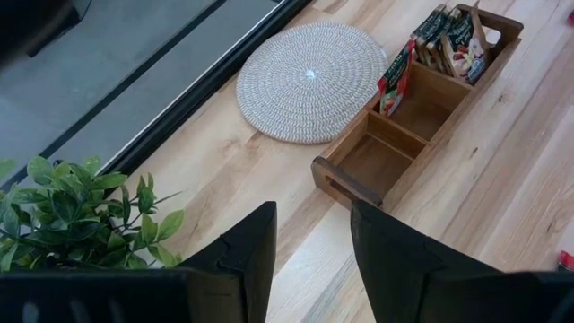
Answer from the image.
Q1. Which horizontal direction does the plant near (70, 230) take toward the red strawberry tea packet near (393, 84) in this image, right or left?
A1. right

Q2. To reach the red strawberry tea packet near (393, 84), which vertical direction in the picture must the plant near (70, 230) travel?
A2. up

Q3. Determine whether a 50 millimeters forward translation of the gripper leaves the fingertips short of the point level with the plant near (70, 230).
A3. yep

